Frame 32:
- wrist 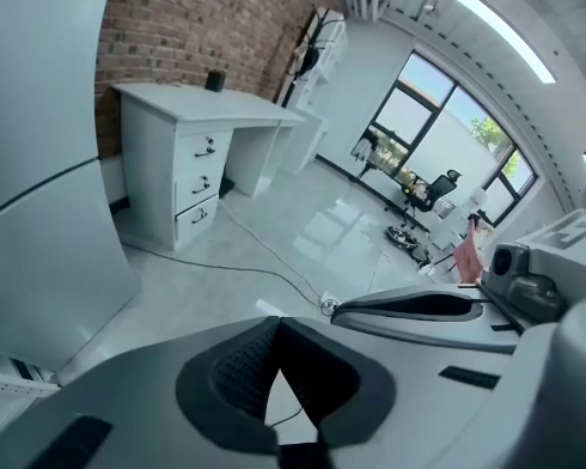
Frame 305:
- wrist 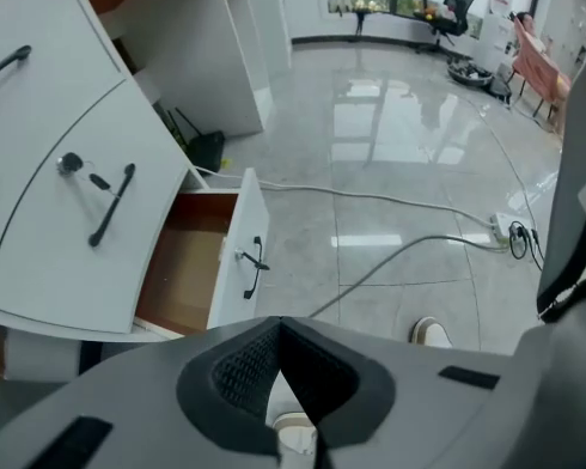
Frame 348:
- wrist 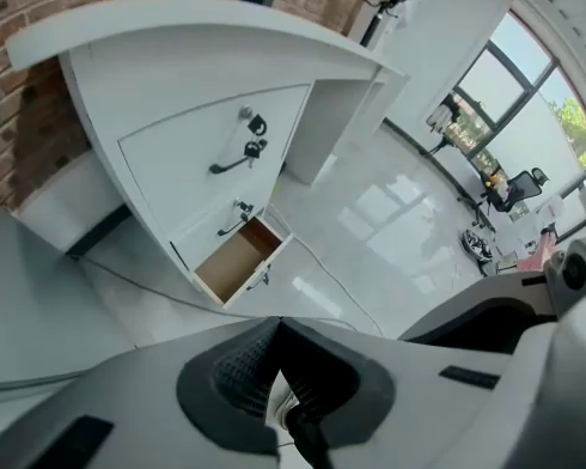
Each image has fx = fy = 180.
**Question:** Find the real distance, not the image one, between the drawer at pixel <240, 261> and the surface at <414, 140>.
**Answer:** About 295 cm.

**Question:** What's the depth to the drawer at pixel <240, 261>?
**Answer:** 63 cm or so.

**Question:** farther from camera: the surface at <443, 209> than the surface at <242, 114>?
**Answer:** Yes

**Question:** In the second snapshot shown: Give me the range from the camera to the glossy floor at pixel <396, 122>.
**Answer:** 71 cm, roughly.

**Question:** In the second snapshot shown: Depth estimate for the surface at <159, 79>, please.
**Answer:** It's roughly 49 cm from the lens.

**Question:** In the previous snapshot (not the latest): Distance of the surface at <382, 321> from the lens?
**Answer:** Its depth is about 40 cm.

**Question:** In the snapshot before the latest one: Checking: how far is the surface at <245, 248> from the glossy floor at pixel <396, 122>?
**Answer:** About 89 cm apart.

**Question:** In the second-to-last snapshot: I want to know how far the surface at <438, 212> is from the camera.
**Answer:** Approximately 50 cm.

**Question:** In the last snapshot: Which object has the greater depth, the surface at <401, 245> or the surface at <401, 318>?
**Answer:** The surface at <401, 245> is further away.

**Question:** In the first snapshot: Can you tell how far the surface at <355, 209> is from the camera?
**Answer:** Roughly 238 cm.

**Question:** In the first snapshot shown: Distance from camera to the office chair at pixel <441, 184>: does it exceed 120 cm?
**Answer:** Yes

